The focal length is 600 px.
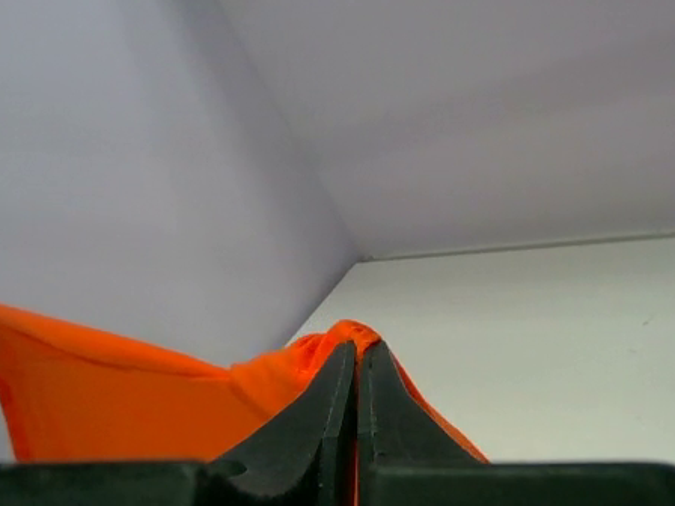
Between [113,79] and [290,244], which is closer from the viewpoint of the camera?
[113,79]

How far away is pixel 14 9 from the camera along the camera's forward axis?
2.861 ft

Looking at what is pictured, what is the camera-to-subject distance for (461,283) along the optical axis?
1.00 metres

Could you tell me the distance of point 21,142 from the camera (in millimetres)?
870

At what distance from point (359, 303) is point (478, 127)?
0.38 meters

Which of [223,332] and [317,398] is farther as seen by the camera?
[223,332]

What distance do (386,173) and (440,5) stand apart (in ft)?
1.11

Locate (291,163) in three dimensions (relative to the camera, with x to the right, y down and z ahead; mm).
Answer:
(-91, -180, 1220)

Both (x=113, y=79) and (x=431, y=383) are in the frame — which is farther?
(x=113, y=79)

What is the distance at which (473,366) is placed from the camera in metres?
0.81

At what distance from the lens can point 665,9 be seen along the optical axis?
718 mm

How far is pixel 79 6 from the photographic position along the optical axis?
93.7 centimetres

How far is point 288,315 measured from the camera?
1190mm

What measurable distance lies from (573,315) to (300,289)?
58.0cm

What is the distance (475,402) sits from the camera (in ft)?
2.46

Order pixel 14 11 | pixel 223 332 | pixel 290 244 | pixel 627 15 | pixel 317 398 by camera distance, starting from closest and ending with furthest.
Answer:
pixel 317 398 < pixel 627 15 < pixel 14 11 < pixel 223 332 < pixel 290 244

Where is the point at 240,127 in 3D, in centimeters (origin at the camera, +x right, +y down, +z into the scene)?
(-17.9, -23.3, 113.5)

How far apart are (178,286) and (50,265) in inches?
8.10

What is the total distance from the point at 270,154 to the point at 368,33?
31.9 cm

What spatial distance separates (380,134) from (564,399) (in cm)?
59.5

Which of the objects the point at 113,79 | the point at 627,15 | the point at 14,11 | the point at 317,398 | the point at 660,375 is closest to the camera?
the point at 317,398

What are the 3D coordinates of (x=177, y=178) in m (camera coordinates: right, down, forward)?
(-0.270, -0.125, 1.037)

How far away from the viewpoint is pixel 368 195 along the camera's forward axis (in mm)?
1195
